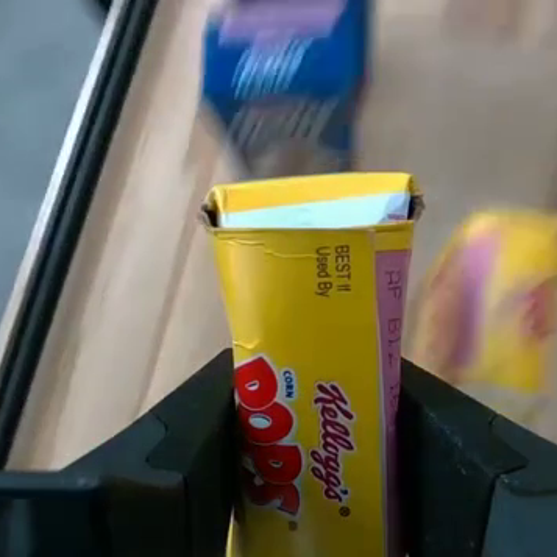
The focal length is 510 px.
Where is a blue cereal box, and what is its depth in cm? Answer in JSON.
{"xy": [286, 46], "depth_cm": 23.7}
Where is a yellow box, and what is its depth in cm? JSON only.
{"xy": [314, 280], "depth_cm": 7.4}
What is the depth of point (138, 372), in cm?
39.0
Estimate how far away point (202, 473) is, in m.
0.07
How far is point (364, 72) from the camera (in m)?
0.23
